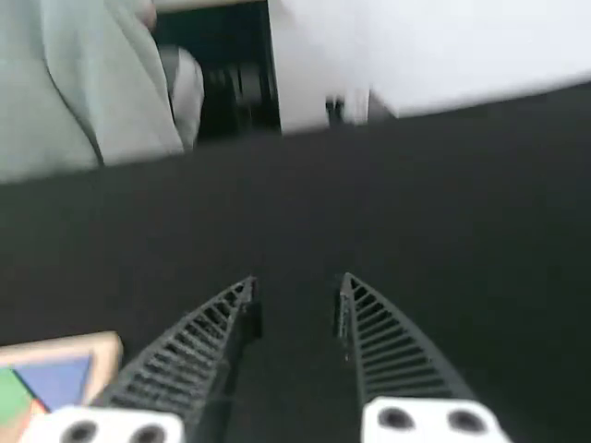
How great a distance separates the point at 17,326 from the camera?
0.872 ft

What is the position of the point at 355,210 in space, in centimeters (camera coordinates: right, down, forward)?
(4.7, -0.3, 29.9)

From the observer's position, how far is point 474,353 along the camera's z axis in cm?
21.2

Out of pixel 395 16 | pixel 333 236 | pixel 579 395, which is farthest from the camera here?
pixel 395 16

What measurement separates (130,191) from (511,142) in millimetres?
312

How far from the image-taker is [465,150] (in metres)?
0.33

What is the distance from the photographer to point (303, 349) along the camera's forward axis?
8.89 inches

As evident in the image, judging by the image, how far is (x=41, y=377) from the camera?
23.0 centimetres

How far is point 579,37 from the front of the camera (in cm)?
95.5

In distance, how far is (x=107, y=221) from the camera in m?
0.33

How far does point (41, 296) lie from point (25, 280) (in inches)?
0.99

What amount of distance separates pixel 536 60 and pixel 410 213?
3.187ft

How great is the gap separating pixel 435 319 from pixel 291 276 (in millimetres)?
87

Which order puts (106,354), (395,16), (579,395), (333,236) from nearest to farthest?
(579,395) < (106,354) < (333,236) < (395,16)

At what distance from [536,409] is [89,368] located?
0.738ft

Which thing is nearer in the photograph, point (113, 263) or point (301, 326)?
point (301, 326)

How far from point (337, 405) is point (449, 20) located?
109.1 centimetres

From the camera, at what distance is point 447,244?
0.870ft

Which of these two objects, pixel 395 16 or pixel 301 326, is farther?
pixel 395 16

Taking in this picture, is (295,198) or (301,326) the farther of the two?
(295,198)

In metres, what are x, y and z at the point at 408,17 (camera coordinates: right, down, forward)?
(0.303, -0.505, 1.079)

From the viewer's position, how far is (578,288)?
0.756ft

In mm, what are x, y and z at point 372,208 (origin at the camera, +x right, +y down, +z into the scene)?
(59, -5, 299)
